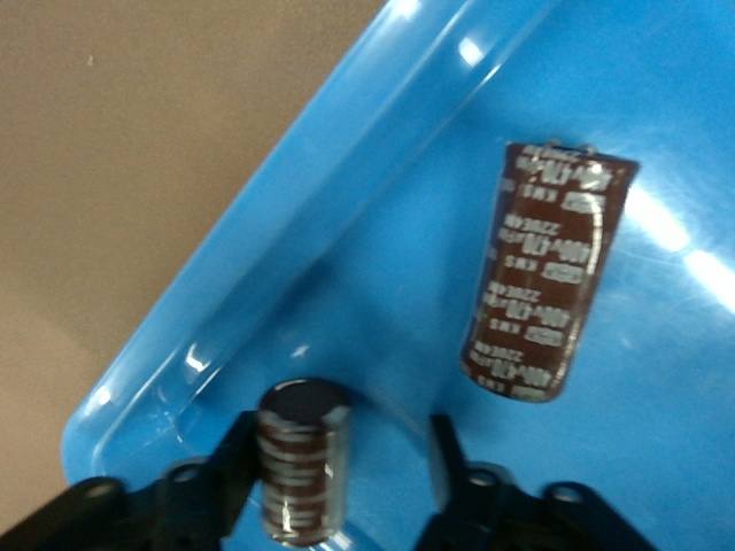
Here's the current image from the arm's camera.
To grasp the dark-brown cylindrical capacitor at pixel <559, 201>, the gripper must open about 1 inch.
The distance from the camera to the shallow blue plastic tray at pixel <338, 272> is 5 inches.
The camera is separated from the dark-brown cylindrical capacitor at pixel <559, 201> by 4 inches.
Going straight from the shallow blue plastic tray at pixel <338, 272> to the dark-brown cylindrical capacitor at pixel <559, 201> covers 3 inches.
